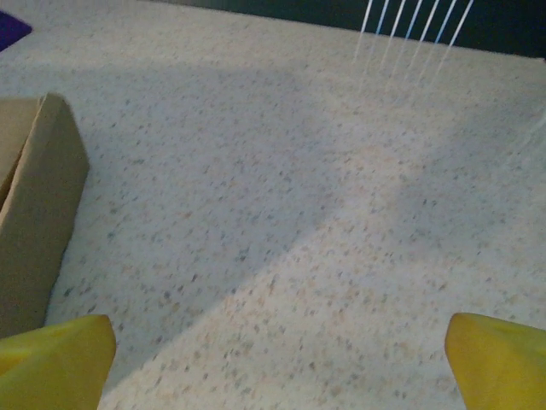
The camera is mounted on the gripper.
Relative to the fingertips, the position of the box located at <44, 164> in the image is higher.
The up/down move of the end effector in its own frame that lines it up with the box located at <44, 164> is 0.8 in up.
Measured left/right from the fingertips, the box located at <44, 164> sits 4.4 in left.
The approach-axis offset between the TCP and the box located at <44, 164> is 3.3 in.
